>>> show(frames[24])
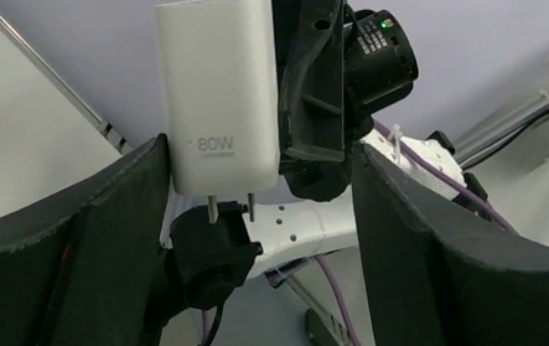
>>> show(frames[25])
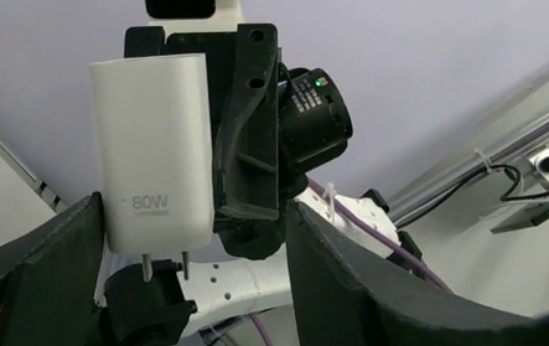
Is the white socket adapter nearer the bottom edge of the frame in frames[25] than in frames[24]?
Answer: yes
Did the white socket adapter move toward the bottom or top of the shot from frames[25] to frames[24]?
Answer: top
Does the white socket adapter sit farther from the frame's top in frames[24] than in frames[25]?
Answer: no
